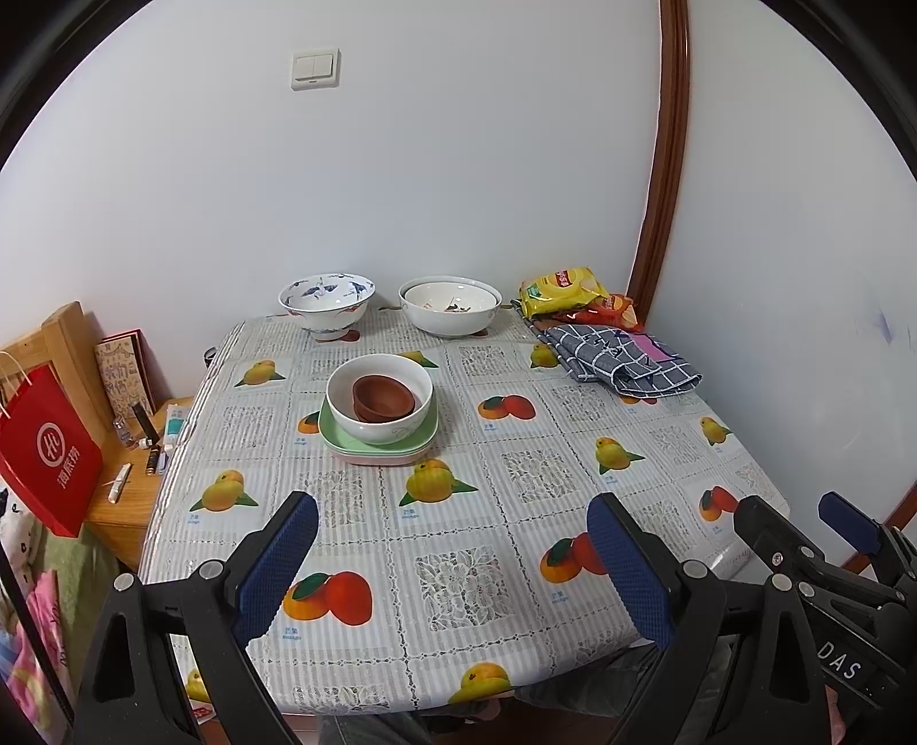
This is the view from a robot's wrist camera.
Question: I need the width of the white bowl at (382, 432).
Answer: about 122 mm

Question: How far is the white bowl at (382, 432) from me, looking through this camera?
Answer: about 367 mm

